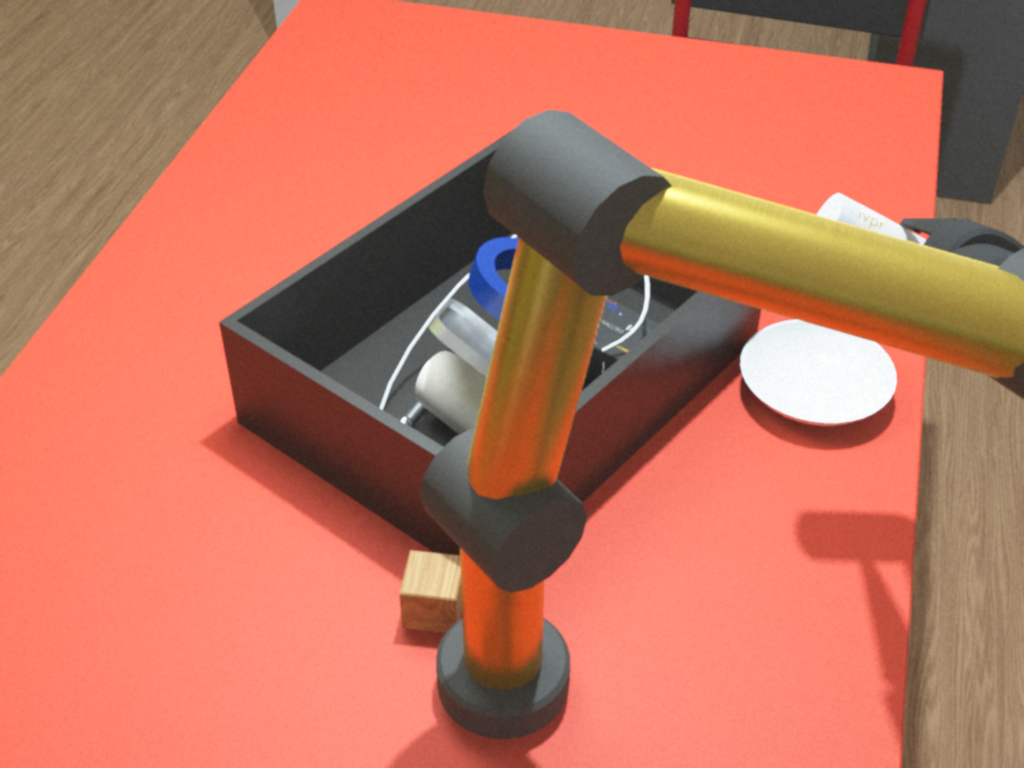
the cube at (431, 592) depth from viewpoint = 104.4 cm
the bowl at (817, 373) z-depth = 128.7 cm
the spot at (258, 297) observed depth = 118.5 cm
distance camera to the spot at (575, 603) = 109.2 cm
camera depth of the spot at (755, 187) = 151.8 cm
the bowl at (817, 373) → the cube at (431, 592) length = 45.7 cm
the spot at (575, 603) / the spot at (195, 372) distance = 44.3 cm
